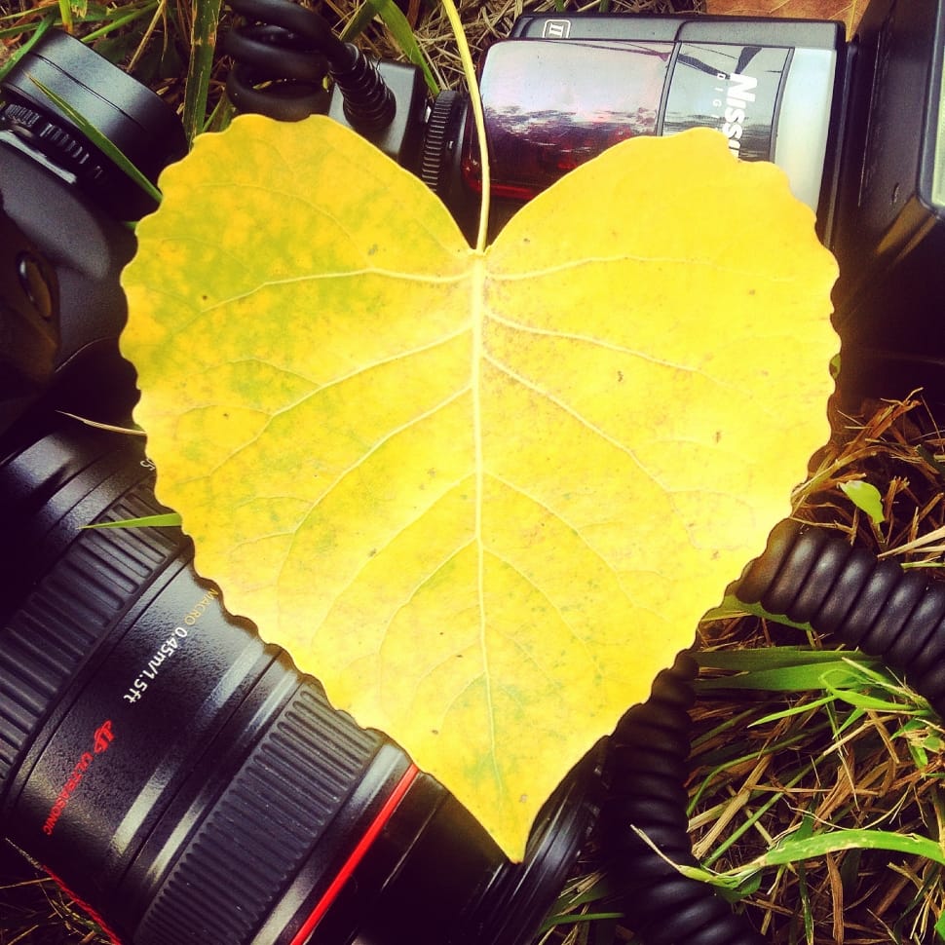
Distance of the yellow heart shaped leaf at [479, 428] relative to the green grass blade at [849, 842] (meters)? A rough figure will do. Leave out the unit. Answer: 0.11
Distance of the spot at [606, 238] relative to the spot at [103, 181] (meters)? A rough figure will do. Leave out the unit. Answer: 0.11
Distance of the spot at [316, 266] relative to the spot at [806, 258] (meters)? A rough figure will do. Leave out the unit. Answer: 0.07
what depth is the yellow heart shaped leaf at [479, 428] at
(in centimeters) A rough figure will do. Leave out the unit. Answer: 20
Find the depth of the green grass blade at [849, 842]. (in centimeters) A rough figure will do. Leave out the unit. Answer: 25
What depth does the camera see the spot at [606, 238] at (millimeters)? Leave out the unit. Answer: 200
